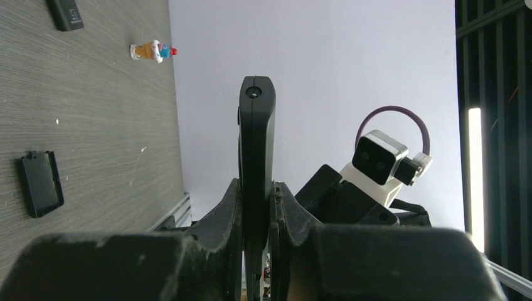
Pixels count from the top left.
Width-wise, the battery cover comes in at 3.6 cm.
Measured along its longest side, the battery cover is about 6.1 cm.
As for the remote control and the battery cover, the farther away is the battery cover.
